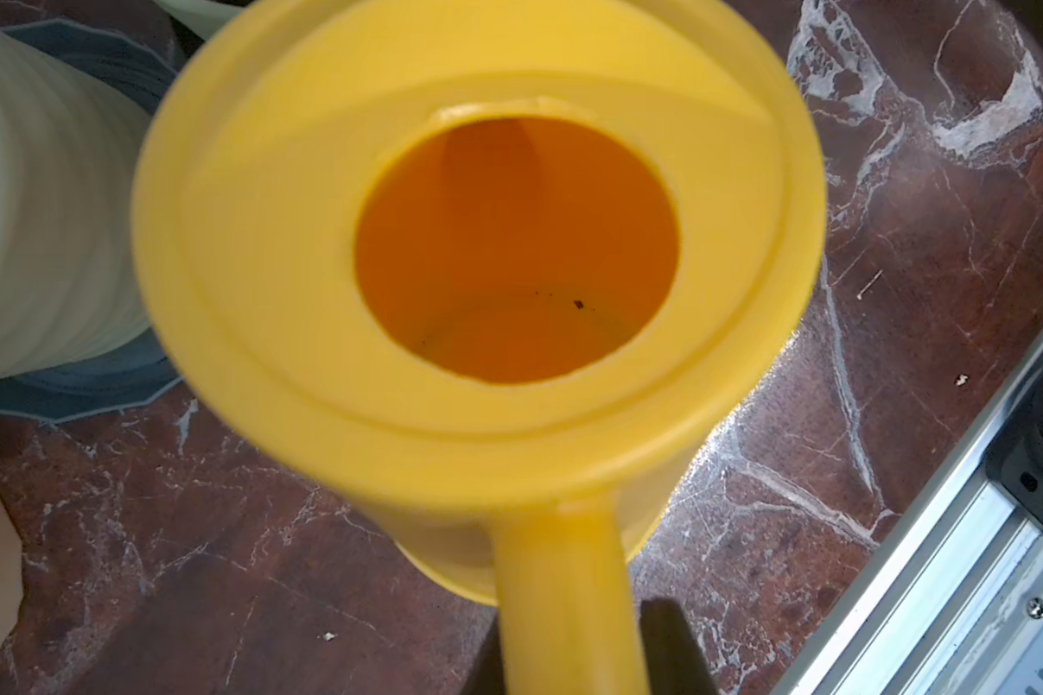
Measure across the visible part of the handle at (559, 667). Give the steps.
Physical size ≈ 1.4 cm
Edge pixels: (505, 677), (643, 654)
Size in the image = sqrt((643 - 505)^2 + (677 - 654)^2) = 140 px
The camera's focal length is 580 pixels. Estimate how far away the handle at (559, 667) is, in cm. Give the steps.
Depth = focal length * physical size / size in the image = 580 * 1.4 / 140 = 5.8 cm
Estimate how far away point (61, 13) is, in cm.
22.6
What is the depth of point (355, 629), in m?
0.253
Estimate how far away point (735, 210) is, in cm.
7.5
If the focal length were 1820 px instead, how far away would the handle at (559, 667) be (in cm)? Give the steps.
Depth = focal length * physical size / size in the image = 1820 * 1.4 / 140 = 18.2 cm
